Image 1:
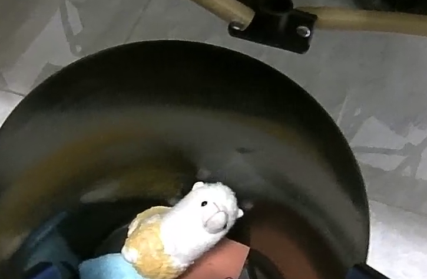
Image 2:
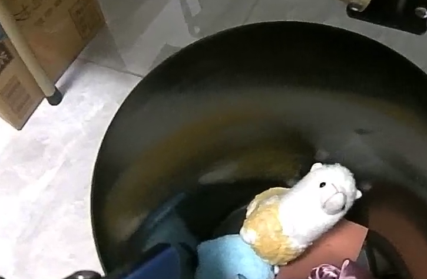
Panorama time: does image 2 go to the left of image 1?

yes

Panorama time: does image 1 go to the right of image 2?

yes

